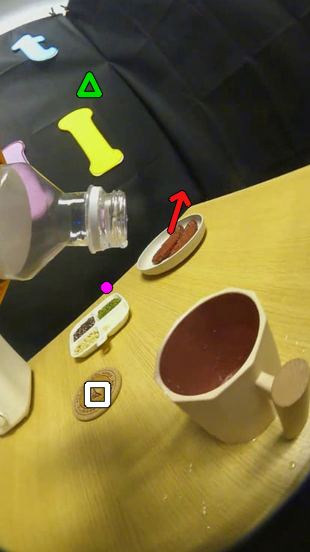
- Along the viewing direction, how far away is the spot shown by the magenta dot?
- around 0.795 m
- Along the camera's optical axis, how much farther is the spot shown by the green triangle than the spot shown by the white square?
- around 0.424 m
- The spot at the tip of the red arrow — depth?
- around 1.003 m
